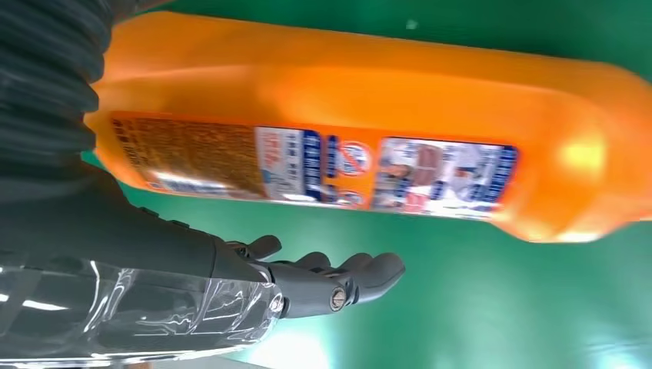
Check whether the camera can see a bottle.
yep
